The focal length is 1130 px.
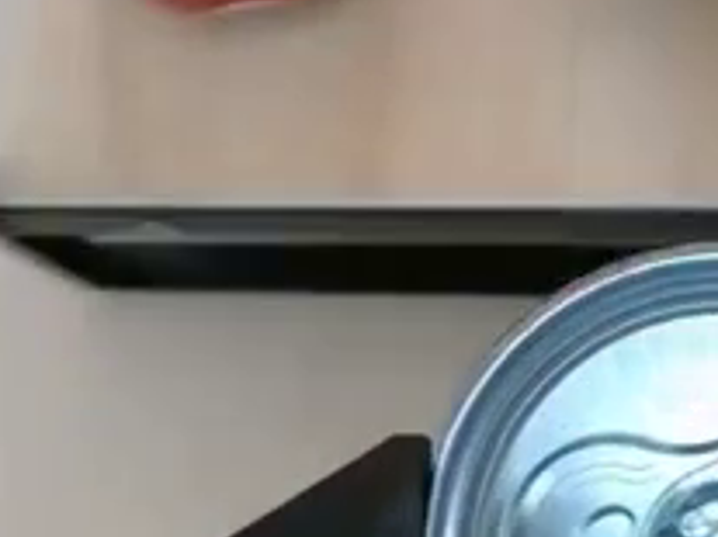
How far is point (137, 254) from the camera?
236 millimetres

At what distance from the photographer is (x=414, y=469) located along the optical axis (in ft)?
0.323

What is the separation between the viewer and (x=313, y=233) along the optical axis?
21.7 centimetres

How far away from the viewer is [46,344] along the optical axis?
25.1cm

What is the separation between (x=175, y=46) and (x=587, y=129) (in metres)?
0.090

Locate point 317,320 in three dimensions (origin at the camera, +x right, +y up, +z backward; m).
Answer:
(-0.007, -0.010, -0.231)

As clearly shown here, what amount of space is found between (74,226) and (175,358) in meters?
0.035

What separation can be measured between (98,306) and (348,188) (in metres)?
0.060

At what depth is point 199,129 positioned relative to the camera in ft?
0.793

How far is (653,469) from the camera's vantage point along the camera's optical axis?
9.3 centimetres

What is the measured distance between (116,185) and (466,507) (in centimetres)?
16.4

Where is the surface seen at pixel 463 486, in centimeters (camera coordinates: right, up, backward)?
(0.9, -1.9, -9.7)

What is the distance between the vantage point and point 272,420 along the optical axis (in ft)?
0.755

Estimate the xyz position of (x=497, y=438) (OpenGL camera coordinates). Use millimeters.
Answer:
(12, -15, -97)

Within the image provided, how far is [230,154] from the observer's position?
23.8 centimetres

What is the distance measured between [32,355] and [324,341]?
63 millimetres

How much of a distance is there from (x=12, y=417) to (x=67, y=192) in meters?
0.047

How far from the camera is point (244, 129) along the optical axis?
0.238 meters
